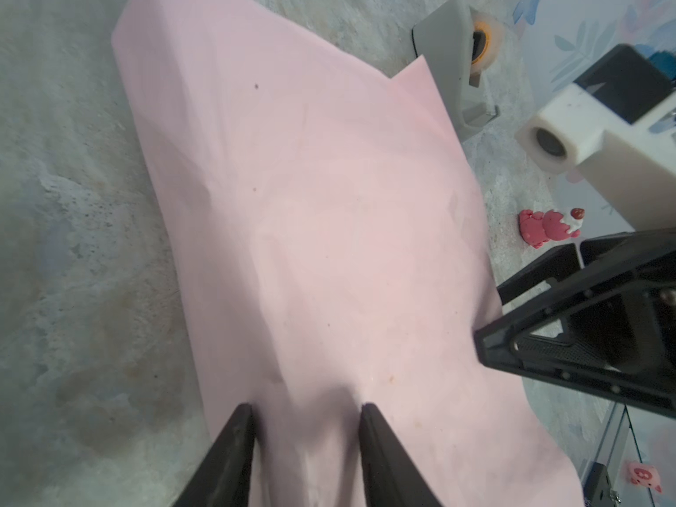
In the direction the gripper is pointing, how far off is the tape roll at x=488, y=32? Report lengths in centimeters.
About 26.2 cm.
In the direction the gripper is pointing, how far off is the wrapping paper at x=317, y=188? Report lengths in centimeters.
About 3.8 cm.
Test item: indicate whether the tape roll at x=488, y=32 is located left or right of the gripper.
Looks like right.
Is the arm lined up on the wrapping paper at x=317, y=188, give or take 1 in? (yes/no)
No
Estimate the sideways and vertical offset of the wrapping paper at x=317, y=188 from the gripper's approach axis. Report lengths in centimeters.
It's 0.2 cm right and 5.8 cm up.
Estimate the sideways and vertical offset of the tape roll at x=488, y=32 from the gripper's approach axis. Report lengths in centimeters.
Shift 16.3 cm right and 12.8 cm up.
